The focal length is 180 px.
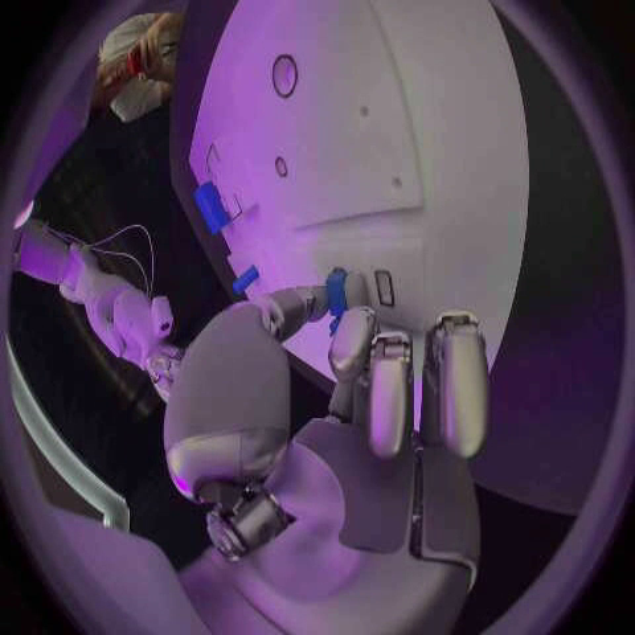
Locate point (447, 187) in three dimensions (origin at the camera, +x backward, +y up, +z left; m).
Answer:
(-0.061, 0.048, -0.059)

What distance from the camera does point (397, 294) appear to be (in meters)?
0.110

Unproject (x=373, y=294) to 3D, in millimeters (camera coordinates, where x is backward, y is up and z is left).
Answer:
(-124, 14, -38)

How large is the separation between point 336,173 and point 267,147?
0.207 ft

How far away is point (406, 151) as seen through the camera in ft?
0.200

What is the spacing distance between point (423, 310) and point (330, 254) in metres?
0.076

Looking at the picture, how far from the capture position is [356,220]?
0.106 m

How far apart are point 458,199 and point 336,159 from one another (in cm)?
6.5

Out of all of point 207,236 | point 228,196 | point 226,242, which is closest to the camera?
point 228,196

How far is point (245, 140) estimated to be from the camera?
0.379ft

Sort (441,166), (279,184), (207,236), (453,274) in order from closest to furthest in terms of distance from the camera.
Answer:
1. (441,166)
2. (453,274)
3. (279,184)
4. (207,236)

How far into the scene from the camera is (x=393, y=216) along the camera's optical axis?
88mm

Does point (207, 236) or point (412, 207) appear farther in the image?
point (207, 236)

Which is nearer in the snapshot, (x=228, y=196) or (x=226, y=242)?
(x=228, y=196)

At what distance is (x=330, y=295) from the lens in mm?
131

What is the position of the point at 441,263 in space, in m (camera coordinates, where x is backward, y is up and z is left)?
(-0.084, 0.024, -0.067)

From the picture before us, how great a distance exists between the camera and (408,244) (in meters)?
0.089

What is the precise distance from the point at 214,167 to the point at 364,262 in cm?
17.7

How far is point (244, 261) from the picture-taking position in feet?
0.872

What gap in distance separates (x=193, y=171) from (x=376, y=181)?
0.332m

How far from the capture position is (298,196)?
0.119 meters

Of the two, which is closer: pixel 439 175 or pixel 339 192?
pixel 439 175

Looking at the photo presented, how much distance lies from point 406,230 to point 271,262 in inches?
6.42
